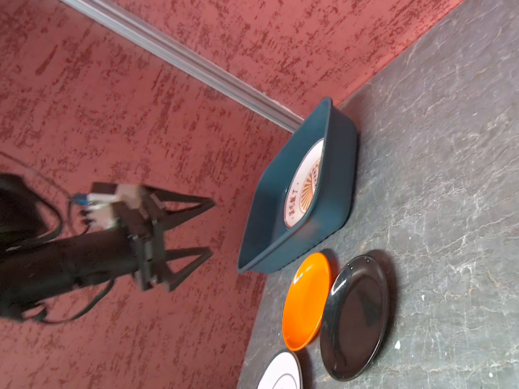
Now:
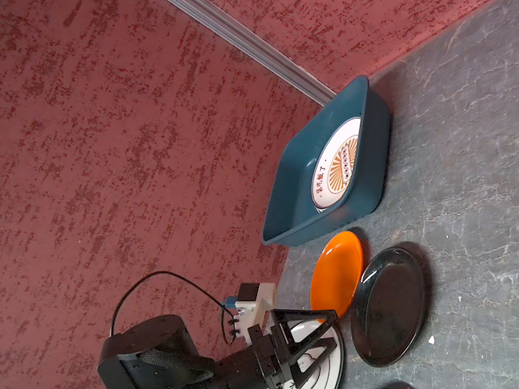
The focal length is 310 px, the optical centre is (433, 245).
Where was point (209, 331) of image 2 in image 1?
[184, 368]
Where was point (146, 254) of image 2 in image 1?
[116, 291]
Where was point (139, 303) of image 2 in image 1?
[107, 342]
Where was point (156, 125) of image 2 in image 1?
[128, 162]
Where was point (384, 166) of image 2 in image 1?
[352, 181]
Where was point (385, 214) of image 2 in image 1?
[354, 226]
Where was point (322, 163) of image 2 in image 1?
[295, 187]
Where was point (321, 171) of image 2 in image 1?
[293, 194]
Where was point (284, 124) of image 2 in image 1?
[261, 156]
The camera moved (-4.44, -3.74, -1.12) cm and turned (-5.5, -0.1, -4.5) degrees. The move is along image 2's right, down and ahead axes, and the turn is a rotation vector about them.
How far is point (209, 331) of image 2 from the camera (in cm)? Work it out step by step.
In image 1: (184, 368)
Lens distortion: small, but non-square pixels can throw off triangulation
Depth: about 67.2 cm
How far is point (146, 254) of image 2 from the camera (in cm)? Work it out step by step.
In image 1: (116, 291)
Lens distortion: small
Without the rotation = (116, 291) rotated by (5.5, 0.1, 4.5) degrees = (117, 236)
Shift in x = 117 - 146 = -29 px
Pixels from centre = 117 - 433 = -316 px
Depth = (focal length * move right - pixels from centre * move ahead) / shift = (310 * (-4.44) - (-316) * (-1.12)) / (-29) = (-1376.4 - 353.92) / (-29) = -1730.32 / (-29) = 59.7 cm
